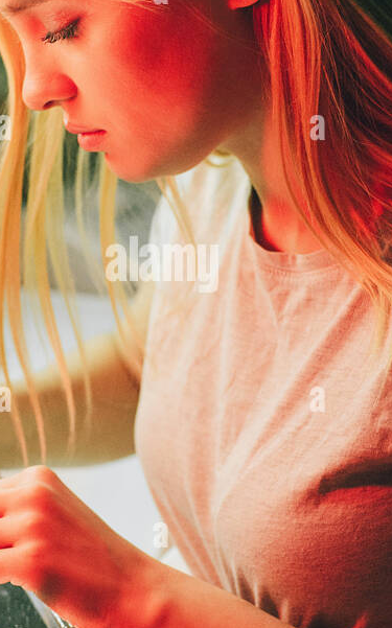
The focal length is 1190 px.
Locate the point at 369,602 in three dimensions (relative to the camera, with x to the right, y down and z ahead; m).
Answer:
(0.09, 0.16, 0.65)

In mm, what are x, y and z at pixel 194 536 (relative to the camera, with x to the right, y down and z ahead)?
(-1, 144, 770)

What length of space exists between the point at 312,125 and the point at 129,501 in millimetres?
371

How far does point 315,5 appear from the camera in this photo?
0.63 metres

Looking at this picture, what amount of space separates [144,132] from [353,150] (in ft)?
0.38

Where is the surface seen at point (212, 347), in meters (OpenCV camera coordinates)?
(0.01, 0.02, 0.76)

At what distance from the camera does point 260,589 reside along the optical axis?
0.68m

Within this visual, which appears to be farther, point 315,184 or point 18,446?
point 18,446

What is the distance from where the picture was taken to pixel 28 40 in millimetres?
639

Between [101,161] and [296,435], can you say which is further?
[101,161]

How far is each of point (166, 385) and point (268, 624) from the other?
0.21 meters

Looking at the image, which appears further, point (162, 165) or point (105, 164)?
point (105, 164)

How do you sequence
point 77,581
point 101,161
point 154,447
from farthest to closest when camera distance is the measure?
point 101,161 > point 154,447 > point 77,581

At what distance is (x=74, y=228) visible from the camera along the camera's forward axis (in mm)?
1206

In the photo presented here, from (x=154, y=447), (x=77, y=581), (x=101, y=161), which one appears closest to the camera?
(x=77, y=581)

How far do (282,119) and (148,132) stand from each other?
0.08 metres

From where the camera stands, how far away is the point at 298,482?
65 cm

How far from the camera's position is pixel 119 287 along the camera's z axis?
0.94 m

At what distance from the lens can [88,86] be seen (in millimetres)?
645

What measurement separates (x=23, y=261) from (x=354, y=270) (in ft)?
1.38

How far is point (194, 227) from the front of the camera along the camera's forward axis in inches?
32.7

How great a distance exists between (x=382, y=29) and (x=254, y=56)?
0.24ft

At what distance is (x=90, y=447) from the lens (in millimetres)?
905
